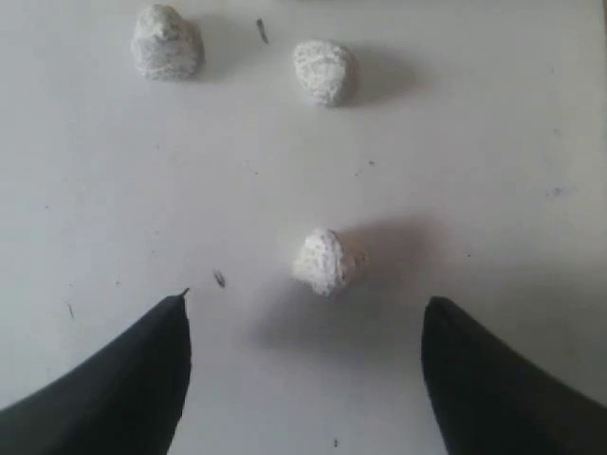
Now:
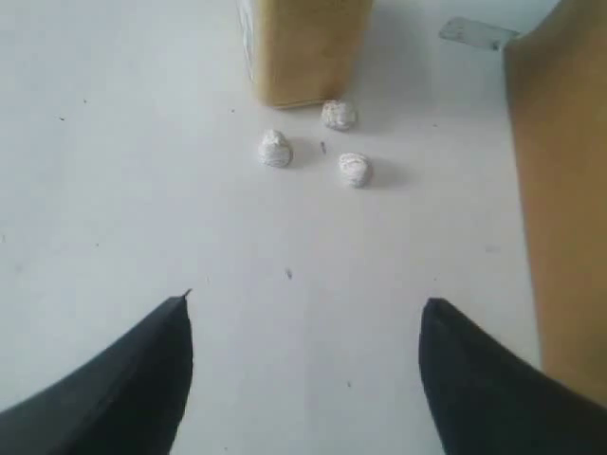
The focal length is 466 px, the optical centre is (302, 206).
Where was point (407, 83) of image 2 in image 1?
out of view
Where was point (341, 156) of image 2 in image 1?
[298, 49]
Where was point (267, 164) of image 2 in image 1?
[153, 78]
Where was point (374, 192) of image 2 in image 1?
[362, 114]
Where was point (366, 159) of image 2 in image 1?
[345, 53]
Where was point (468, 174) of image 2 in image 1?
[528, 61]
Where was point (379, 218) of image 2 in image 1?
[374, 162]
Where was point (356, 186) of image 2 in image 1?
[328, 105]
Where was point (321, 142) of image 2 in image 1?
[258, 20]
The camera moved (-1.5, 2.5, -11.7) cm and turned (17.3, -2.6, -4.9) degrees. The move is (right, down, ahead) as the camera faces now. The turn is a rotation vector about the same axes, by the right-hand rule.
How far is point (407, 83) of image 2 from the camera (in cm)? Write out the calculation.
Match in image 1: out of view, so can't triangulate
Estimated depth ~ 28.7 cm
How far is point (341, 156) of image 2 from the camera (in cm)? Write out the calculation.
Match in image 1: (298, 49)
Lens distortion: small
Corrected for the turn = (298, 49) rotated by (-17.3, 2.6, 4.9) degrees = (326, 196)
Disparity in y = 196 - 156 = 40 px
Pixels from centre = 196 - 206 = -10 px
Depth = (focal length * move down - pixels from centre * move ahead) / disparity = (466 * 2.5 - (-10) * (-11.7)) / 40 = (1165 - 117) / 40 = 1048 / 40 = 26.2 cm
